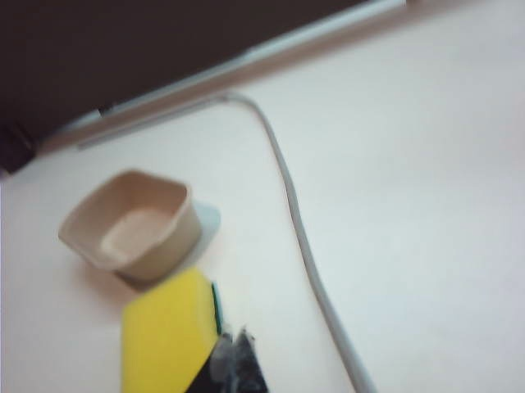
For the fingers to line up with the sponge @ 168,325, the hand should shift 6.3 centimeters left.
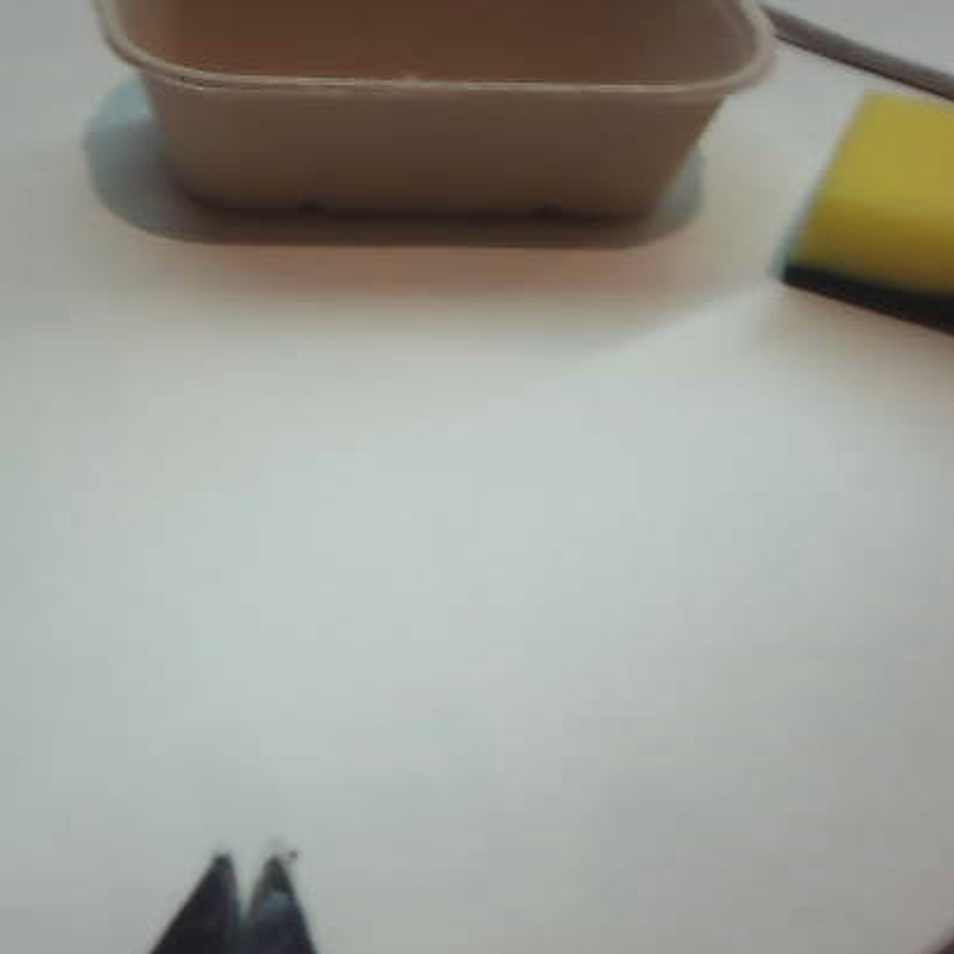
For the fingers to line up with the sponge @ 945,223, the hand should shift 15.4 centimeters right.
